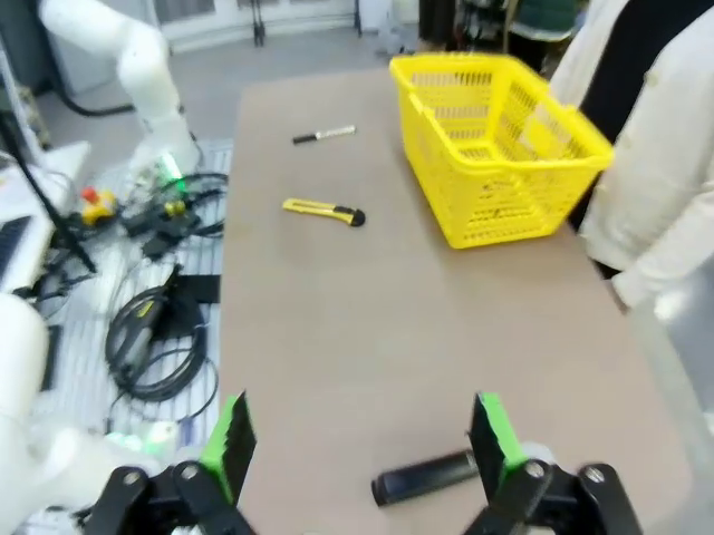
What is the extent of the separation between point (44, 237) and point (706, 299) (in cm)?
281.8

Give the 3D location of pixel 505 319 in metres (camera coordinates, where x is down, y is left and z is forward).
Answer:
(0.059, -0.208, 0.538)

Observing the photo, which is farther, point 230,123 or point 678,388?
point 230,123

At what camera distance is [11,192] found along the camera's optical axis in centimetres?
91.6

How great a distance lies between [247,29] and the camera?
366.8 cm

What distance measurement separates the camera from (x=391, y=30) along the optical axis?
10.353ft

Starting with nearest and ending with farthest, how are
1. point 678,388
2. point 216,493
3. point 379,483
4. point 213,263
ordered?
point 216,493
point 379,483
point 213,263
point 678,388

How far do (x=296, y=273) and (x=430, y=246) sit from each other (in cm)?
21.0

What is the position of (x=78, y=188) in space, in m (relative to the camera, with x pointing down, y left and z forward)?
(-0.259, 0.816, 0.973)

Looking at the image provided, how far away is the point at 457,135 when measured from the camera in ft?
2.533

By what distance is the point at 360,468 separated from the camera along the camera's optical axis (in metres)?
0.421

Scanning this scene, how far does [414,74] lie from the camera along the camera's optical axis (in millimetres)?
669

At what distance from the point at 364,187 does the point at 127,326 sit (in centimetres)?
52.9

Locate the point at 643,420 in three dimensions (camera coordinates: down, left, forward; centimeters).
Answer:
(19.4, -38.7, 42.5)

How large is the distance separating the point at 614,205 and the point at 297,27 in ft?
13.531

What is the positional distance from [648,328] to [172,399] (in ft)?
6.237

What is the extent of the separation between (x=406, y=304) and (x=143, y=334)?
0.460 metres

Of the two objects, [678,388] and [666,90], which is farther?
[678,388]

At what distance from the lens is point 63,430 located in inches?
13.65

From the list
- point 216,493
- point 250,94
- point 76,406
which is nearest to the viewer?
point 216,493

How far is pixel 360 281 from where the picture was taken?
1.922 ft

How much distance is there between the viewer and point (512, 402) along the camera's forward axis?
462mm

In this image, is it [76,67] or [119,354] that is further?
[76,67]
